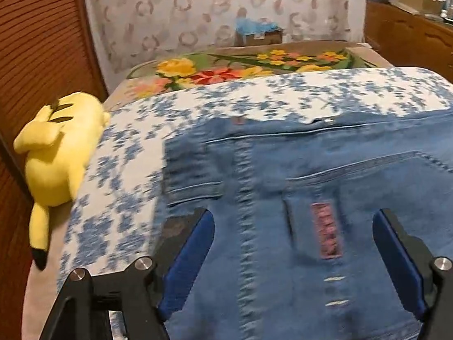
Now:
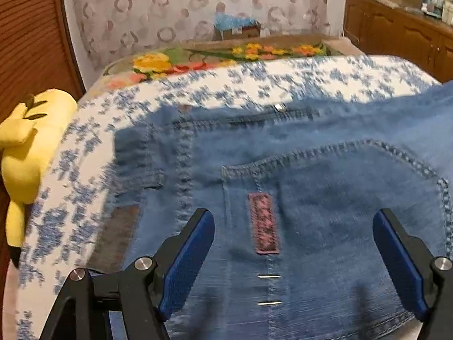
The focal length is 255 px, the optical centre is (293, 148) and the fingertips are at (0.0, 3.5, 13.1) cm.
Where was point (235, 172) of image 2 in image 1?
[295, 182]
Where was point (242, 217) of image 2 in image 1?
[304, 225]
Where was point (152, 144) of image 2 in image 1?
[208, 155]
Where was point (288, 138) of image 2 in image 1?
[341, 150]
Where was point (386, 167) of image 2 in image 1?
[431, 176]
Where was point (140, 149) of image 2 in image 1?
[196, 160]
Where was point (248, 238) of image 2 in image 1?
[312, 245]
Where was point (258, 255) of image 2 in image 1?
[322, 259]
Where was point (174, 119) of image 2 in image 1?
[230, 132]
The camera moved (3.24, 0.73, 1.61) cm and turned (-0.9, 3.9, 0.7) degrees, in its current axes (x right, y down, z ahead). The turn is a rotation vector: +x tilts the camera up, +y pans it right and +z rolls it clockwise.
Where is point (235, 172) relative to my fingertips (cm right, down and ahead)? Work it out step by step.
Match in image 1: (295, 182)
Lens distortion: small
With the camera's turn undone = (295, 182) rotated by (0.9, -3.9, -0.7) degrees = (278, 178)
Parallax in x = 278 - 235 = 43 px
Pixels from centre = 278 - 293 = -15 px
Depth = (focal length * move right - pixels from centre * move ahead) / parallax = (255 * 3.24 - (-15) * 1.61) / 43 = (826.2 - (-24.15)) / 43 = 850.35 / 43 = 19.8 cm
Right of the camera = (x - centre x) * depth / focal length = (235 - 293) * 19.8 / 255 = -4.5 cm
Down from the camera = (y - centre y) * depth / focal length = (172 - 148) * 19.8 / 255 = 1.9 cm
From the fingertips = (right, down, depth) - fingertips = (-4.5, 1.9, 19.8) - (0.0, 3.5, 13.1) = (-4.5, -1.6, 6.7) cm
Between the fingers? no
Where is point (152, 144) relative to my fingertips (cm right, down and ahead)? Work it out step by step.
Match in image 1: (208, 155)
Lens distortion: too large to triangulate
Depth ~ 20.3 cm
Right of the camera ~ -12.5 cm
Down from the camera ~ -0.4 cm
From the fingertips = (right, down, depth) - fingertips = (-12.5, -0.4, 20.3) - (0.0, 3.5, 13.1) = (-12.5, -3.9, 7.2) cm
Between the fingers? no
